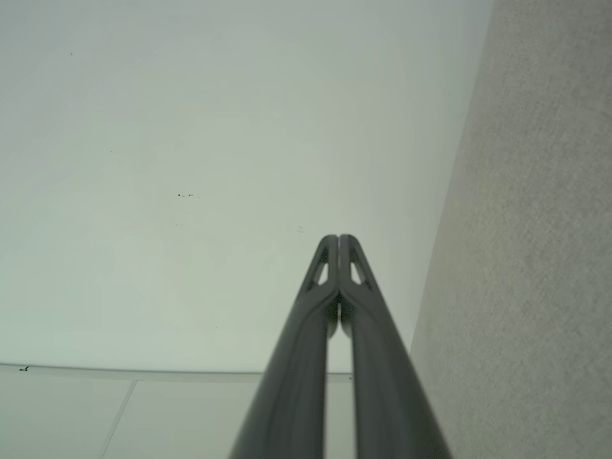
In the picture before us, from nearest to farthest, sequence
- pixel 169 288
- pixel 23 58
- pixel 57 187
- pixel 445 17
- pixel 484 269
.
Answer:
pixel 484 269 < pixel 445 17 < pixel 23 58 < pixel 57 187 < pixel 169 288

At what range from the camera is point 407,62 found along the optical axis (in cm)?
50.8

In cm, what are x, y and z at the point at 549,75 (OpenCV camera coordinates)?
(15.1, -9.6, 17.5)

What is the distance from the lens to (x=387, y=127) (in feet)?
1.881

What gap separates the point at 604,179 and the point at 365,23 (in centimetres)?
46.6

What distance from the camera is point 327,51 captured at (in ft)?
1.685

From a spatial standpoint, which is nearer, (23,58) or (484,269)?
(484,269)

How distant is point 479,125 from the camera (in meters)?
0.274

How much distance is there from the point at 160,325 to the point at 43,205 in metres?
0.381

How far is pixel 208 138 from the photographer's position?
2.001 feet

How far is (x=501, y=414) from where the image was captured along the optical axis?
0.229 meters

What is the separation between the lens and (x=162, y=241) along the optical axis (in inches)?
27.89

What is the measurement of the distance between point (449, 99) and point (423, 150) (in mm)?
101

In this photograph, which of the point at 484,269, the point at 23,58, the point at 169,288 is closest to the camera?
the point at 484,269

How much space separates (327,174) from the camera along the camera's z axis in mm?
634

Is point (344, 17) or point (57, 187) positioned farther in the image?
point (57, 187)

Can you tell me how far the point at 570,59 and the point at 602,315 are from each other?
0.142 meters

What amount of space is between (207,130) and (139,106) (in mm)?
123

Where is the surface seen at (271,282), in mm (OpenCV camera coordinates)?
(-80, 125, 742)

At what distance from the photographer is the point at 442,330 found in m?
0.373

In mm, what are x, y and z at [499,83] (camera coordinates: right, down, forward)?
(157, -119, 236)

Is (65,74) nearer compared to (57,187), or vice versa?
(65,74)

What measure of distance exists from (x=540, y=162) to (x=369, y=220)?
494mm
